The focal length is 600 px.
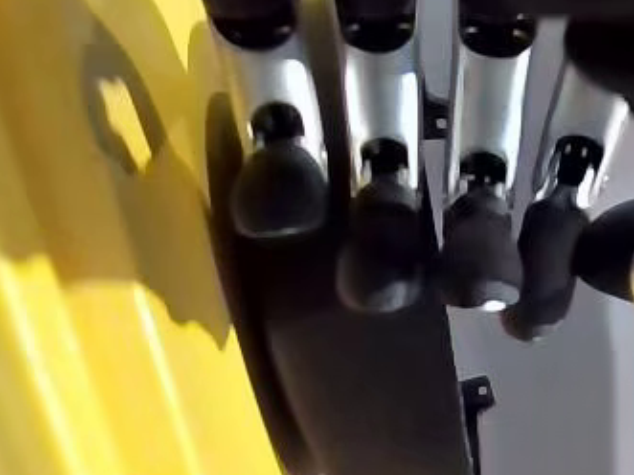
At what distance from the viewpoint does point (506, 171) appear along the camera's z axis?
121 mm

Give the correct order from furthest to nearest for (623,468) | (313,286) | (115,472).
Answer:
1. (623,468)
2. (313,286)
3. (115,472)

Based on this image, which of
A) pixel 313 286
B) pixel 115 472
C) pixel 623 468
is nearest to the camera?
pixel 115 472

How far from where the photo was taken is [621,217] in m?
0.12

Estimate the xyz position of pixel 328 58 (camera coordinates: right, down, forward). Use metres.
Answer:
(0.003, -0.035, 0.131)

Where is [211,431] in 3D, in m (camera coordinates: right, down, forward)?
(-0.019, 0.035, 0.109)

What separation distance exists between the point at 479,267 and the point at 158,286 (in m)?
0.06

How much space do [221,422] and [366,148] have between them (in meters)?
0.06

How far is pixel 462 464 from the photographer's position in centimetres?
15.8

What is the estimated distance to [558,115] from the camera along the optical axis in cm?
12.3

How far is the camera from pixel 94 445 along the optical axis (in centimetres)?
9.0

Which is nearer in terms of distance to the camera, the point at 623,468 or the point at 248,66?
the point at 248,66

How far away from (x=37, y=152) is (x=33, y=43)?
16 mm

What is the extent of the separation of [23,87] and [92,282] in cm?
2.8

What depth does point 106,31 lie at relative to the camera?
106mm

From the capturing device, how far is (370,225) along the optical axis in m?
0.11

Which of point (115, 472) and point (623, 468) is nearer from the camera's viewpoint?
point (115, 472)

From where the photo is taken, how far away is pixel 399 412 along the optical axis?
139 millimetres

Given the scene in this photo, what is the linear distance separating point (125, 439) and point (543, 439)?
0.85 meters

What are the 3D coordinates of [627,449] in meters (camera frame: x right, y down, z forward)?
(0.458, 0.308, 0.800)

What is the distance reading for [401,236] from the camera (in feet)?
0.37

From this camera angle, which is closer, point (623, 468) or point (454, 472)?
point (454, 472)

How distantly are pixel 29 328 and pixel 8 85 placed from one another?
1.37 inches
